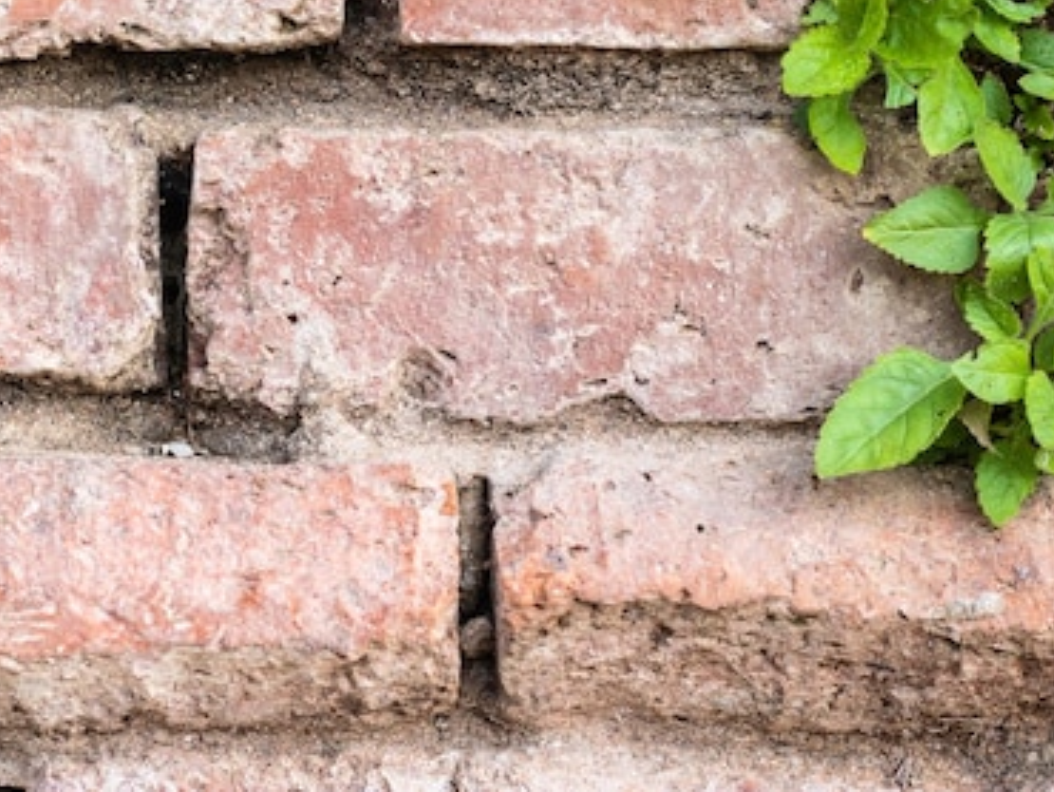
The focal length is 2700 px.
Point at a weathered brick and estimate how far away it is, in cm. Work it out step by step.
Position in the image: (536, 272)
Edge pixels: (189, 260), (947, 294)
Apparent size = sqrt((947 - 189)^2 + (294 - 260)^2) = 759 px
Actual size: about 17.6 cm
Depth = focal length * actual size / apparent size = 2700 * 17.6 / 759 = 62.6 cm
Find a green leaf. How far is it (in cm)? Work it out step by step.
Position in the image: (887, 414)
Edge pixels: (816, 471), (947, 368)
Apparent size = sqrt((947 - 816)^2 + (471 - 368)^2) = 167 px
Actual size: about 3.7 cm
Depth = focal length * actual size / apparent size = 2700 * 3.7 / 167 = 59.8 cm
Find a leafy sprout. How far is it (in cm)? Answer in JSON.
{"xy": [995, 232], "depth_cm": 61.3}
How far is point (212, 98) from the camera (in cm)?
63.7
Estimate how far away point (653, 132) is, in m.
0.631
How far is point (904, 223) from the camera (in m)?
0.618
